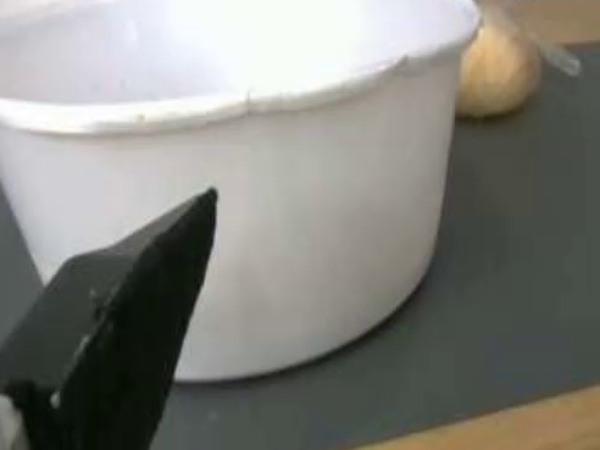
Query: what is distance of the surface at (x=350, y=51) to the camera
Use a full sentence.
Result: The estimated depth of the surface at (x=350, y=51) from the camera is 14 inches.
Query: Which one is more in the foreground, the surface at (x=245, y=296) or the surface at (x=188, y=110)? Use a full sentence.
Result: Out of the surface at (x=245, y=296) and the surface at (x=188, y=110), closest to the camera is the surface at (x=188, y=110).
Query: What depth does the camera see the bowl at (x=227, y=142) at? Use a full sentence. (Use "n/a" if it's out of view.)
Result: Relative to the camera, the bowl at (x=227, y=142) sits at a depth of 7 inches.
